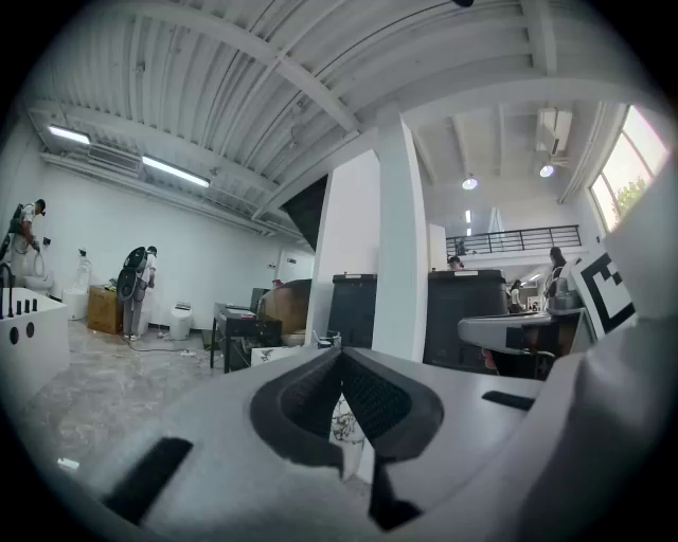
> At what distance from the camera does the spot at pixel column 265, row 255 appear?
4.10 m
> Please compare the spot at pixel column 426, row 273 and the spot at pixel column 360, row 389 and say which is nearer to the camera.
the spot at pixel column 360, row 389
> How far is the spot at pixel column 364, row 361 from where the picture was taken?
0.08 m
